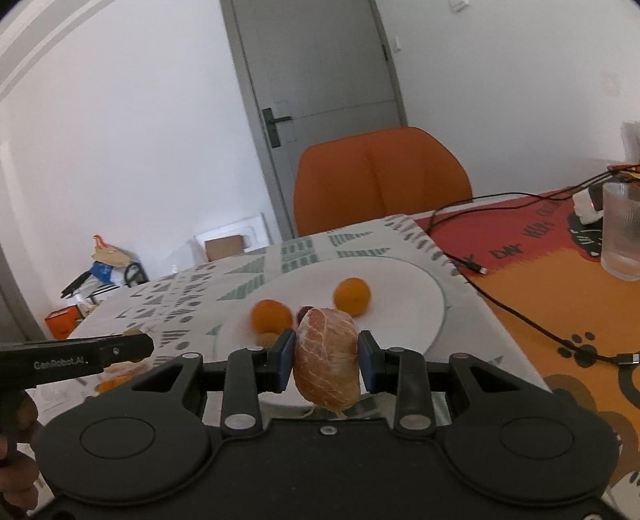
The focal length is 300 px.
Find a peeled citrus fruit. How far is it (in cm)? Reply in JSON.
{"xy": [326, 355], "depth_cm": 11.5}
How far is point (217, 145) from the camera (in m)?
1.542
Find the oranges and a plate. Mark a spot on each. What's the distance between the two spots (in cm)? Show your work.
Oranges: at (272, 315), depth ~ 27.7 cm
Plate: at (407, 296), depth ~ 27.4 cm
Difference in the image plane ~ 12.9 cm
Depth difference = 27.7 - 27.4 = 0.3 cm
Total distance = sqrt(difference in the image plane**2 + depth difference**2) = sqrt(12.9**2 + 0.3**2) = 12.9 cm
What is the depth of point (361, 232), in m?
0.512
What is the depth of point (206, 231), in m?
1.734
